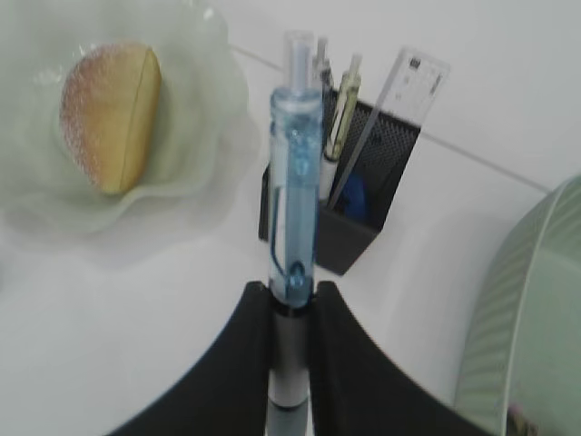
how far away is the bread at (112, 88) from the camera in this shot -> Around 12.2 inches.
